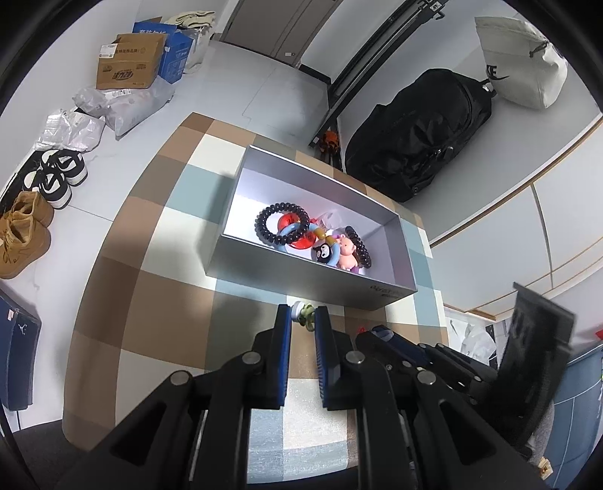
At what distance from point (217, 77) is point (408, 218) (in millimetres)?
1426

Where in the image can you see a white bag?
(520, 64)

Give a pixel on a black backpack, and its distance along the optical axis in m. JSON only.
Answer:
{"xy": [418, 140], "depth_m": 0.419}

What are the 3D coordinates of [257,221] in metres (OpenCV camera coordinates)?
(-0.041, -0.033, 0.217)

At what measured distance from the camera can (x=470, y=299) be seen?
841 millimetres

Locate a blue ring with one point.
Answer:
[298, 243]

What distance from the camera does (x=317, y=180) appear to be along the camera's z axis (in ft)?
0.686

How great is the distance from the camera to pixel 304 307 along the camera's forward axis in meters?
0.125

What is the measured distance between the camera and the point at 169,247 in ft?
0.546

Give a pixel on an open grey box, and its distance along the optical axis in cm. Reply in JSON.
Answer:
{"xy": [286, 266], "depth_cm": 15.6}

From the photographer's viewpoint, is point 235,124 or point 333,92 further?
point 333,92

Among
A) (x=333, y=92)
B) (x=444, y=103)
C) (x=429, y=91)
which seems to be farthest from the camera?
(x=333, y=92)

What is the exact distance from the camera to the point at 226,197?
215 mm

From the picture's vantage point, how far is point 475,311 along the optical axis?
1.031 meters

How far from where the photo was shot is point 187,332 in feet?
0.483

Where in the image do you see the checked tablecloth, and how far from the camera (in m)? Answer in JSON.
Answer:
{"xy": [151, 264], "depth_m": 0.153}

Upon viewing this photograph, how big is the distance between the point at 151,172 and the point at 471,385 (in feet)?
1.127

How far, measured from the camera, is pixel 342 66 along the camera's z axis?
1.698 m

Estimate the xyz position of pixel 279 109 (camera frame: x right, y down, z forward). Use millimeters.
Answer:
(-128, -865, 1164)

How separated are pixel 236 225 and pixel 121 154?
2.491ft

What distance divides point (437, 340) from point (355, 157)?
0.500 m

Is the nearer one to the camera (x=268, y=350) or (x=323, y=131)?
(x=268, y=350)
